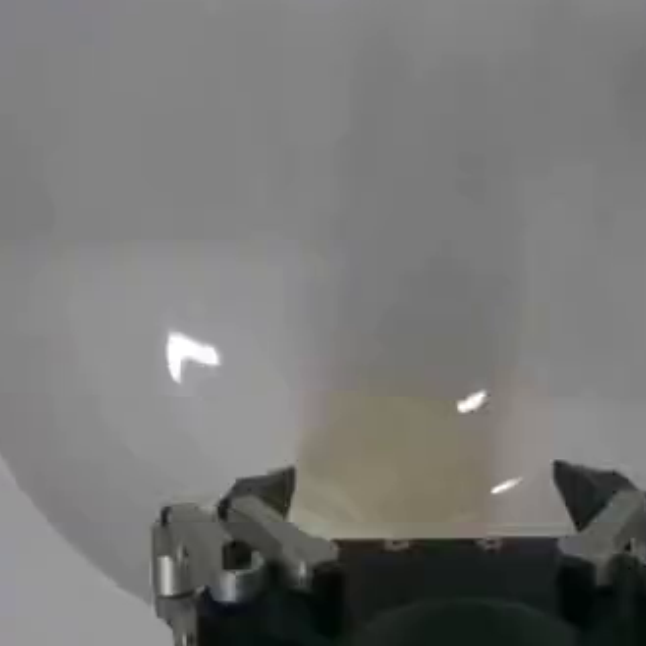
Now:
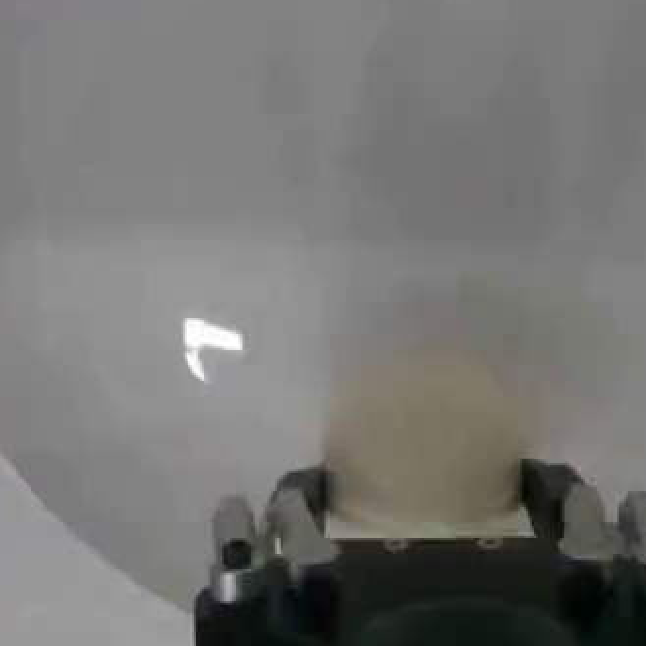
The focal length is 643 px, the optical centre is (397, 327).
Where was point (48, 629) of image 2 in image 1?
[36, 618]
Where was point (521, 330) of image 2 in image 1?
[468, 350]
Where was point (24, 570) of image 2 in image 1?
[16, 563]
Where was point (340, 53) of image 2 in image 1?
[311, 108]
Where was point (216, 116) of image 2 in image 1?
[202, 160]
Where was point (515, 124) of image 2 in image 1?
[463, 172]
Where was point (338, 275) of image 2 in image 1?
[307, 300]
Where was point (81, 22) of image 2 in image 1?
[85, 78]
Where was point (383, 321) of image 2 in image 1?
[347, 340]
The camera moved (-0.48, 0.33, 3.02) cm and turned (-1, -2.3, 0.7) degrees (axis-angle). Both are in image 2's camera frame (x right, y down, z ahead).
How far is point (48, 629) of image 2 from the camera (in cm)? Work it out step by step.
In image 1: (36, 618)
Lens distortion: small
Without the rotation = (36, 618) rotated by (1, 2.3, -0.7) degrees = (75, 603)
Parallax in x = 75 - 48 = 27 px
Pixels from centre = 75 - 397 = -322 px
Depth = (focal length * move right - pixels from centre * move ahead) / parallax = (643 * (-0.48) - (-322) * 3.02) / 27 = (-308.64 - (-972.44)) / 27 = 663.8 / 27 = 24.6 cm
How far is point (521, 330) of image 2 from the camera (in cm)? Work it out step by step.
In image 1: (468, 350)
Lens distortion: small
Without the rotation = (468, 350) rotated by (1, 2.3, -0.7) degrees = (494, 338)
Parallax in x = 494 - 521 = -27 px
Pixels from centre = 494 - 397 = 97 px
Depth = (focal length * move right - pixels from centre * move ahead) / parallax = (643 * (-0.48) - 97 * 3.02) / (-27) = (-308.64 - 292.94) / (-27) = -601.58 / (-27) = 22.3 cm
